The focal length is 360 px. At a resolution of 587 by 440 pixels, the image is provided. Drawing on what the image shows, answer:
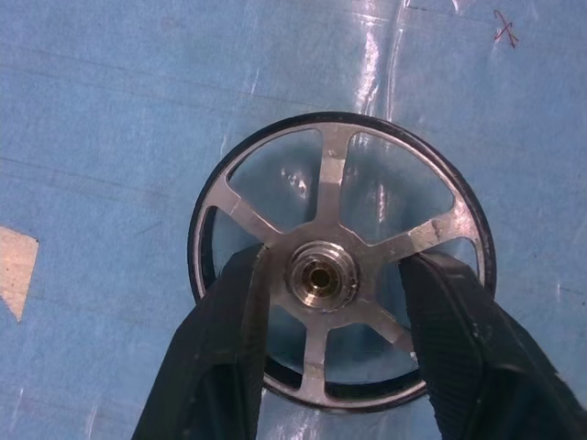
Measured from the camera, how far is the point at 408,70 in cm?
12.5

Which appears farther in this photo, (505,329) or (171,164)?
(171,164)

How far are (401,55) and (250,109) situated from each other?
55 mm

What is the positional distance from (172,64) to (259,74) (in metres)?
0.032

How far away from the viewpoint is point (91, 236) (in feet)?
0.437

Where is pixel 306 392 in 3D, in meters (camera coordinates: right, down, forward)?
(0.004, 0.049, 0.104)

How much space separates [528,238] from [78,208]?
16.0cm

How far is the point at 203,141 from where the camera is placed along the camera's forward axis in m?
0.129

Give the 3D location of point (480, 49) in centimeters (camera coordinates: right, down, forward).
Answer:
(6.4, -6.0, 12.3)

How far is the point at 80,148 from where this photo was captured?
0.132 meters

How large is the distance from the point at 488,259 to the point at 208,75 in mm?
110

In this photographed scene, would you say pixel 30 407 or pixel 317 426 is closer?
pixel 317 426

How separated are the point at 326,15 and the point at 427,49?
1.47 inches

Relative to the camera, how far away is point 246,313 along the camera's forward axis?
70 millimetres

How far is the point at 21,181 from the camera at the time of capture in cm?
13.4

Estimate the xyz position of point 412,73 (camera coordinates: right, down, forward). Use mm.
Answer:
(41, -51, 125)

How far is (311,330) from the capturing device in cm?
10.1

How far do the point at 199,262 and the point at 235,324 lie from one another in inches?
2.31

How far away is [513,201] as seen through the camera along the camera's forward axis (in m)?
0.123

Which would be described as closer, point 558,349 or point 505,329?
point 505,329

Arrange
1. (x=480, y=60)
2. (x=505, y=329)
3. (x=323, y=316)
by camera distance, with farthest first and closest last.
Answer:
(x=480, y=60) > (x=323, y=316) > (x=505, y=329)

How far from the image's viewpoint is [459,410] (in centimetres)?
6.6

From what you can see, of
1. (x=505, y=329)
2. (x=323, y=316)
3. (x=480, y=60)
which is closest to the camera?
(x=505, y=329)
